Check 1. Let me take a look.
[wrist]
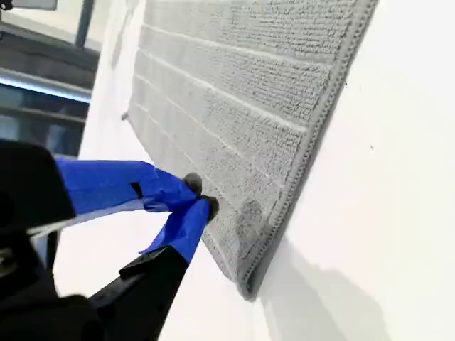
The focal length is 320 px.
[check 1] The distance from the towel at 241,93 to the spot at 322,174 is 0.069 m.
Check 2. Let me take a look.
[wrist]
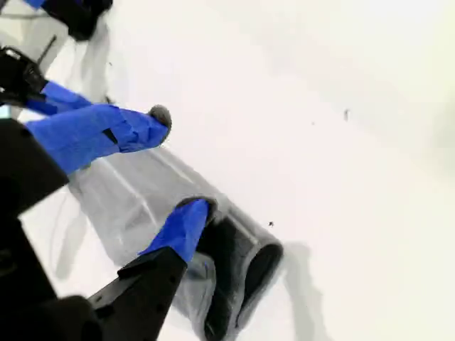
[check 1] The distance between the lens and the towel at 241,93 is 0.164 m.
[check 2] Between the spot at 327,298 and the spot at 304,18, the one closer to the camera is the spot at 327,298.
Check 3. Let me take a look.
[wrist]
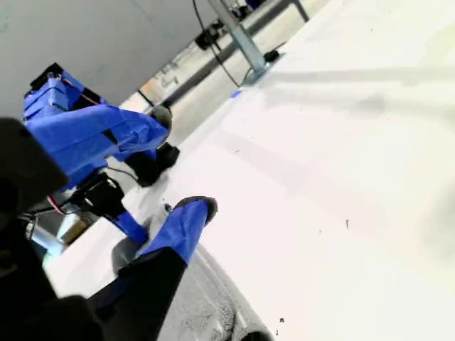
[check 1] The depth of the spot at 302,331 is 0.114 m.
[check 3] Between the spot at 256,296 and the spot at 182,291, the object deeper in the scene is the spot at 182,291.
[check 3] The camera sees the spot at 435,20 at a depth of 0.365 m.
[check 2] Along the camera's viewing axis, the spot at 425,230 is 0.164 m out.
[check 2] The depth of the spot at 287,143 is 0.230 m.
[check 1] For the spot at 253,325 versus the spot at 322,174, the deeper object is the spot at 253,325.
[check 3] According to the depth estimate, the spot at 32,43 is 0.902 m from the camera.
